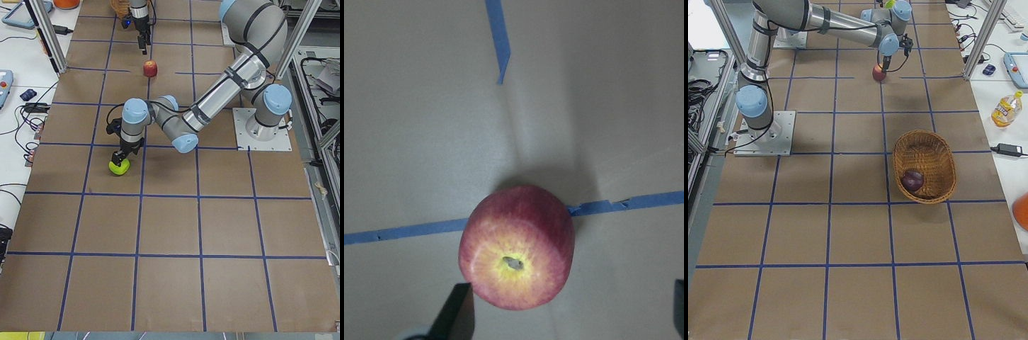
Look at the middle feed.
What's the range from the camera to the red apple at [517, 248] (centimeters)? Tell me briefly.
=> Looking through the camera, the red apple at [517, 248] is about 18.9 cm away.
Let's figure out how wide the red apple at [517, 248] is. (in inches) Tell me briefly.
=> The span of the red apple at [517, 248] from edge to edge is 2.7 in.
